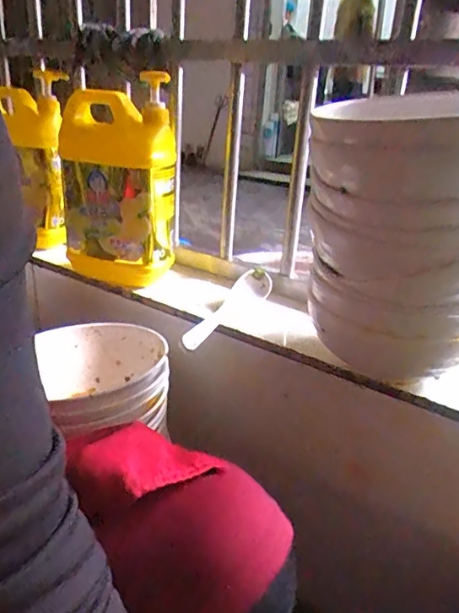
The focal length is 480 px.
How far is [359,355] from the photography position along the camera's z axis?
448 mm

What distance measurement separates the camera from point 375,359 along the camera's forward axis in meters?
0.44

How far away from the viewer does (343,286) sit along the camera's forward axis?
42.3 cm

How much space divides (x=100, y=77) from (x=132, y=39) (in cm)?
6.7

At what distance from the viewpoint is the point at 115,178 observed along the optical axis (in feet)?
1.95

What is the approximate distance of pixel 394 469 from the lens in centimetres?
48.3

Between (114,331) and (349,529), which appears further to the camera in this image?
(114,331)

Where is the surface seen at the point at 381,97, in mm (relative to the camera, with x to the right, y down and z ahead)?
(169, -232, 539)

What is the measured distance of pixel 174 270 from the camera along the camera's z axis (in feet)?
2.33

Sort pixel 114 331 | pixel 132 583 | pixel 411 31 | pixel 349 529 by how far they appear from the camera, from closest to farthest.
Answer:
pixel 132 583, pixel 411 31, pixel 349 529, pixel 114 331

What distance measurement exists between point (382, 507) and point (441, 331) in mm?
214

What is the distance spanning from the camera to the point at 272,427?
57.3 cm

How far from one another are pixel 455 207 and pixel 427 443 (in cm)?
22.0

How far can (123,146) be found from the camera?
58.3 centimetres

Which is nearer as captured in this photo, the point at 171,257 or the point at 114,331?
the point at 114,331

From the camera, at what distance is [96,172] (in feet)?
1.98

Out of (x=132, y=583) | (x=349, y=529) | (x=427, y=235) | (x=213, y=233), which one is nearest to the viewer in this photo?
(x=132, y=583)

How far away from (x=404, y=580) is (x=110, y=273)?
49.3 cm

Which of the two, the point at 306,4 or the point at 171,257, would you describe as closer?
the point at 306,4

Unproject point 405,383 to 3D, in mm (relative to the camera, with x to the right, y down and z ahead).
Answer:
(169, 74, 465)

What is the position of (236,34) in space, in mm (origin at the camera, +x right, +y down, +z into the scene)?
(9, -326, 580)

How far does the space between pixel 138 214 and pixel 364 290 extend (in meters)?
0.31

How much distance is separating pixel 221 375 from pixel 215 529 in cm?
32.1
